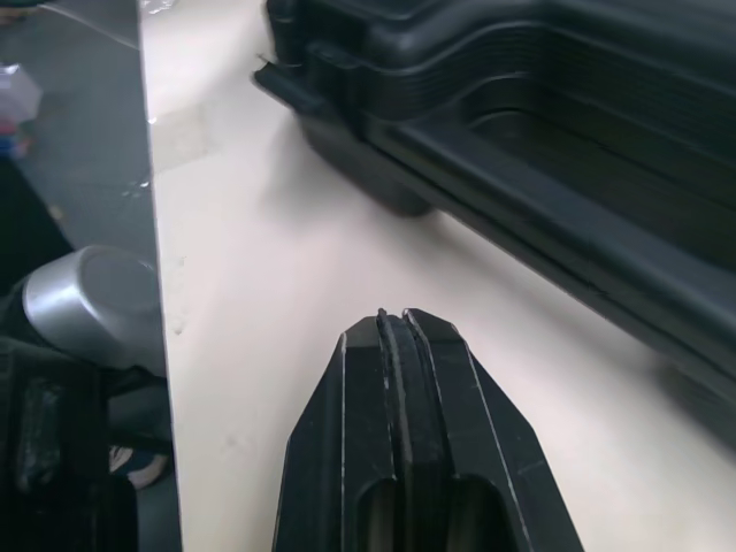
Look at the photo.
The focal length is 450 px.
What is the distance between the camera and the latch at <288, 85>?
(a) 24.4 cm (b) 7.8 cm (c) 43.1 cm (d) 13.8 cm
d

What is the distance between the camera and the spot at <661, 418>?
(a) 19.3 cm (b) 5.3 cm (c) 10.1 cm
c

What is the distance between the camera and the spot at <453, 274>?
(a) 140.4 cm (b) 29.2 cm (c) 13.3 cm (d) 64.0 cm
c

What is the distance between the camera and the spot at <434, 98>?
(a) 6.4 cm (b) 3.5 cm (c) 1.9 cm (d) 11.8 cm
d

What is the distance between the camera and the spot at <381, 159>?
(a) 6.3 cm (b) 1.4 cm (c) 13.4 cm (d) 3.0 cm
c

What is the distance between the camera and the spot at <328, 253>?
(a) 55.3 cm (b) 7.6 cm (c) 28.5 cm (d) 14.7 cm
d

